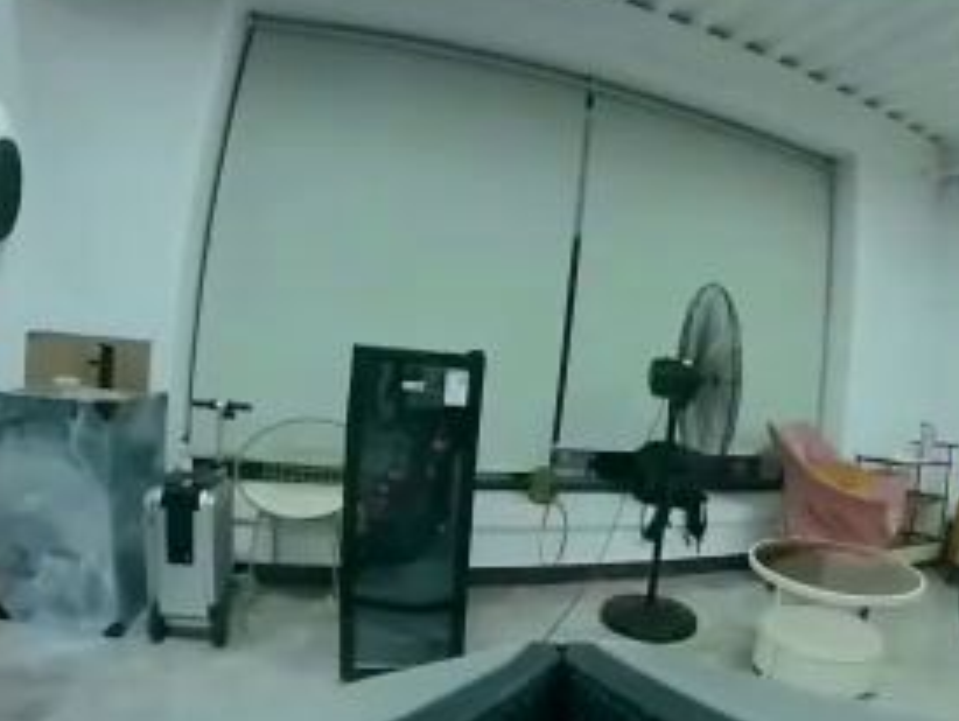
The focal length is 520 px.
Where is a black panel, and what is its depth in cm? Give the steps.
Location: (411, 502)
Edge pixels: (342, 511), (471, 520)
Size in the image = √((471 − 342)² + (520 − 511)²) = 129 px
Actual size ≈ 38.8 cm
Depth = focal length × actual size / size in the image = 520 × 38.8 / 129 = 156.4 cm
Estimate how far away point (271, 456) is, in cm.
229.9
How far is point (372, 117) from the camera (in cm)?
236.4
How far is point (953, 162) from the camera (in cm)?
321.6
